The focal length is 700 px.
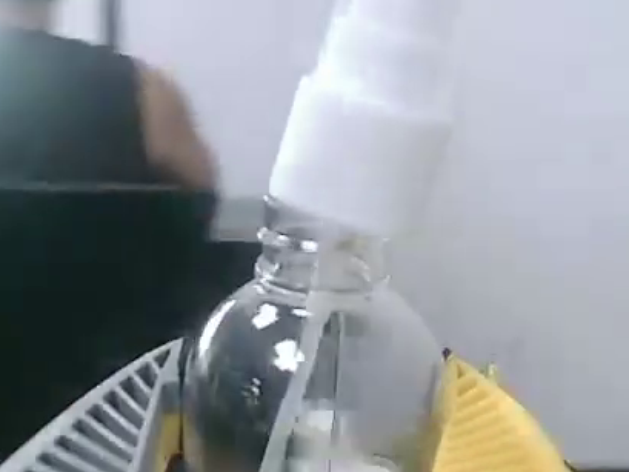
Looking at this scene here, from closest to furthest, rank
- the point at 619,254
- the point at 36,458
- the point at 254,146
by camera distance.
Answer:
1. the point at 36,458
2. the point at 619,254
3. the point at 254,146

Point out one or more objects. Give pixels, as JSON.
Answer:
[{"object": "clear bottle", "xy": [309, 409]}]

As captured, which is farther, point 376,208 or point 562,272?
point 562,272

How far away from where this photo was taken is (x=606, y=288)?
1052 millimetres

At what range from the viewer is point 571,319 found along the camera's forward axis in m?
1.127

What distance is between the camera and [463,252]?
4.589 feet

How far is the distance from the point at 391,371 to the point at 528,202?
1167 millimetres

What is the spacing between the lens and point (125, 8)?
1.704m

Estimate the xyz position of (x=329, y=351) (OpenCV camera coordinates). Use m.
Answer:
(0.002, 0.018, 0.107)

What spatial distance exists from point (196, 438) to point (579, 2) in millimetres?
1152

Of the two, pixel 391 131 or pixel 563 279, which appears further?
pixel 563 279

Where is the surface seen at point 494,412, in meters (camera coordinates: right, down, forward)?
(0.028, 0.028, 0.111)

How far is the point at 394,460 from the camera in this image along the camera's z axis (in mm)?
109

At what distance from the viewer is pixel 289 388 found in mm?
107

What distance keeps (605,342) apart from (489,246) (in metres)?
0.317

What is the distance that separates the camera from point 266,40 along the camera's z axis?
163.8 cm

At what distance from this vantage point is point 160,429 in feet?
0.365

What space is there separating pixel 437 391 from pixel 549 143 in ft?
3.690
